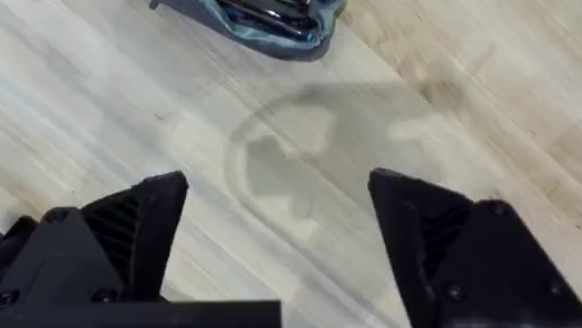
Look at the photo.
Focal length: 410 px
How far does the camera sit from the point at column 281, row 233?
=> 47.8 cm
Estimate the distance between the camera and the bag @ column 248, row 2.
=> 39.1 cm
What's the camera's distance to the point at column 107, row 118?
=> 45.1 cm
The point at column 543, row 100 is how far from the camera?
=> 44.5 cm
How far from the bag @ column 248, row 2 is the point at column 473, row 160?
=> 29.6 cm
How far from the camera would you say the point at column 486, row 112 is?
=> 44.8 cm
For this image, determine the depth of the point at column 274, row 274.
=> 48.8 cm
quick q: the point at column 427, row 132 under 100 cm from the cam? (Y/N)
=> Y
